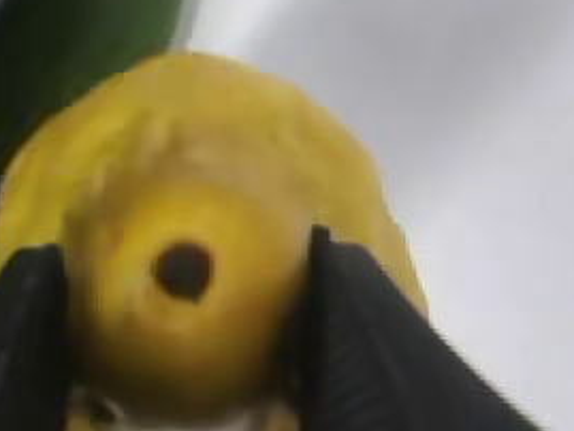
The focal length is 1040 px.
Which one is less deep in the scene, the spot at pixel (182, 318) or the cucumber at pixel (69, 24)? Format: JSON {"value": "spot at pixel (182, 318)"}
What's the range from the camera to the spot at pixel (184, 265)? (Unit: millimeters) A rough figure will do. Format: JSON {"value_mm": 105}
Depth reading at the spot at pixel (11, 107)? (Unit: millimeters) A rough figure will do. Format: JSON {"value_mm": 258}
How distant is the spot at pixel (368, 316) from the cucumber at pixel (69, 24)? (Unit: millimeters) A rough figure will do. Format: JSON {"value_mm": 181}
